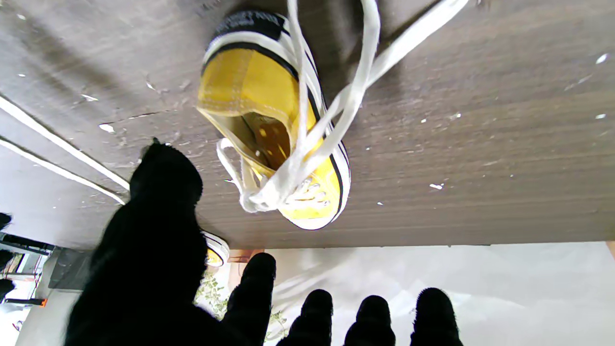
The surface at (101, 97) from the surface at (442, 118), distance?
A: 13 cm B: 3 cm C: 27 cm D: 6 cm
C
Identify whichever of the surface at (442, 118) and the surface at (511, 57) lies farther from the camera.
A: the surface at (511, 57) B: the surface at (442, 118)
B
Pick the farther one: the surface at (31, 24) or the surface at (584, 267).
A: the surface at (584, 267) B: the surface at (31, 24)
A
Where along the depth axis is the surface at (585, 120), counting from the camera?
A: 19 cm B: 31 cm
A
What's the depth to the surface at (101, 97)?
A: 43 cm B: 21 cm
B
